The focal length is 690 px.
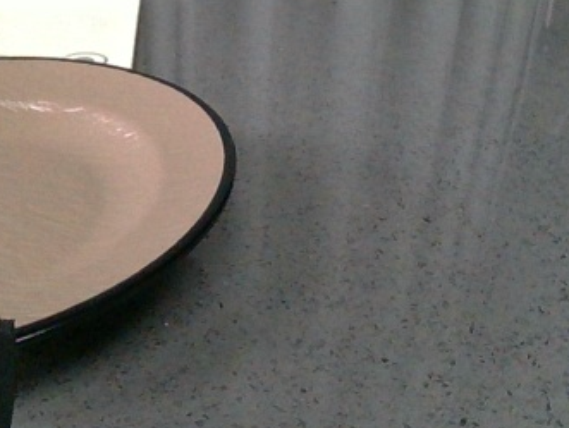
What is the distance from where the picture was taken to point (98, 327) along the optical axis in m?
0.253

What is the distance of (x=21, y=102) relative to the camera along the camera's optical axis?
1.091 feet

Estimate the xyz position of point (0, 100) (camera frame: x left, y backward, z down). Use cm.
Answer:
(14.3, -33.2, -5.7)

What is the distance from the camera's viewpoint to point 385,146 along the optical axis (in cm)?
40.1

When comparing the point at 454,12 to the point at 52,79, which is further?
the point at 454,12

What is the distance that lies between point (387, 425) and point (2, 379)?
0.159 meters

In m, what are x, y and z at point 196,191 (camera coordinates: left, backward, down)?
(0.033, -0.256, -0.009)

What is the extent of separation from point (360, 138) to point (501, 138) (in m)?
0.084

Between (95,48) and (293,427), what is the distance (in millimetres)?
372

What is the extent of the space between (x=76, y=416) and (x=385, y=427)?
9.9cm

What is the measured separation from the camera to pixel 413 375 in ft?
0.805

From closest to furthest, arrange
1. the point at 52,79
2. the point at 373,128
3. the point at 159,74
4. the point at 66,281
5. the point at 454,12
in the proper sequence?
1. the point at 66,281
2. the point at 52,79
3. the point at 373,128
4. the point at 159,74
5. the point at 454,12

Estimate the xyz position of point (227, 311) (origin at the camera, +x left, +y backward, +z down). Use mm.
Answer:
(22, -267, 38)

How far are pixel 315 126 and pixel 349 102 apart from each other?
4.5 centimetres

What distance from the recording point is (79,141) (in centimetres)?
32.0

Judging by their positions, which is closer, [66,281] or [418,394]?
[66,281]

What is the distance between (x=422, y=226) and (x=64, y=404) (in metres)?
0.184

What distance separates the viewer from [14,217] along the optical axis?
284 mm

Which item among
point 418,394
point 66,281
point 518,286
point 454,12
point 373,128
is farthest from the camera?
point 454,12

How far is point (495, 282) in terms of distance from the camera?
29.5cm

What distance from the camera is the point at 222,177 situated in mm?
256

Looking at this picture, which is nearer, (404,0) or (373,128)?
(373,128)

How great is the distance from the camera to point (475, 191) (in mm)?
361
